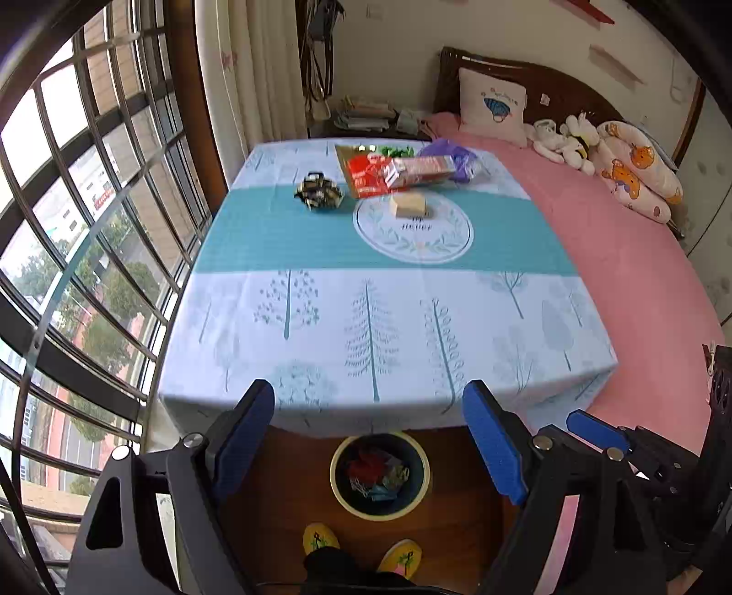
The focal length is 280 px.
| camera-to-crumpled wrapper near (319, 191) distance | 16 in. |
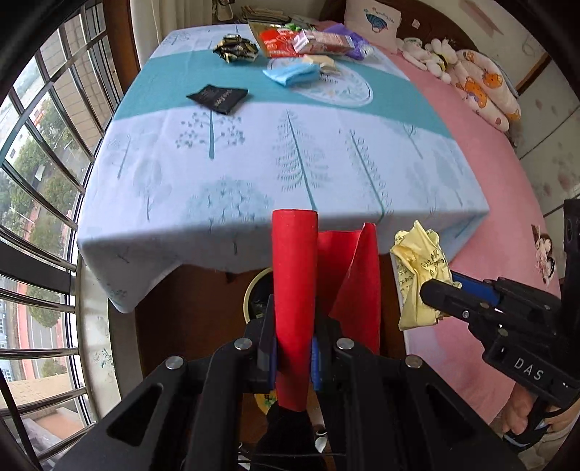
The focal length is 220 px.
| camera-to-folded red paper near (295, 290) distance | 3 in. |
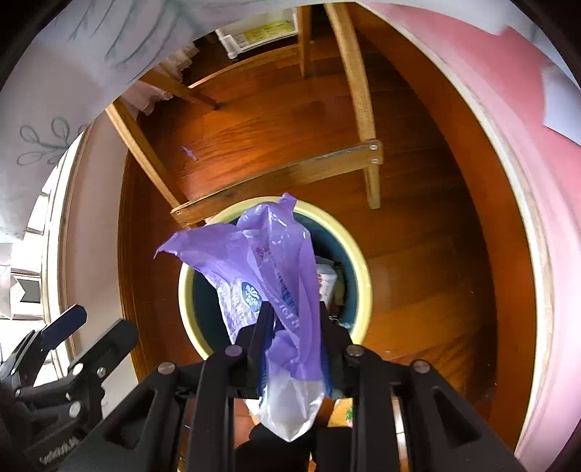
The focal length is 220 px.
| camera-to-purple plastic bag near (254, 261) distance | 4 in. |
